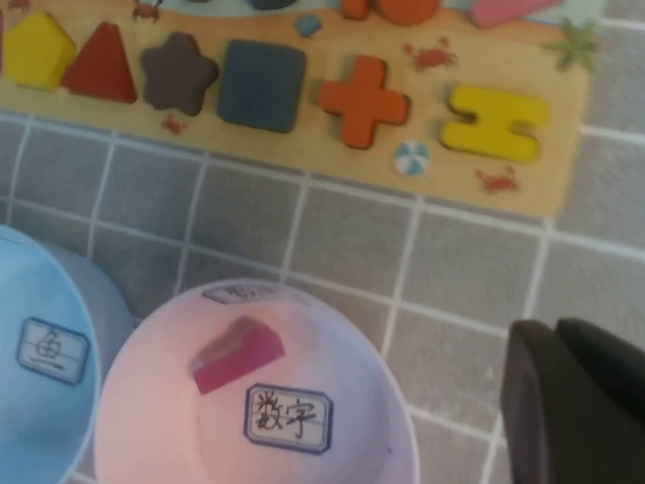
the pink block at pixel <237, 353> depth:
25.9 cm
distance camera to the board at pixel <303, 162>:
25.5 cm
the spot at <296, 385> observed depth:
25.5 cm
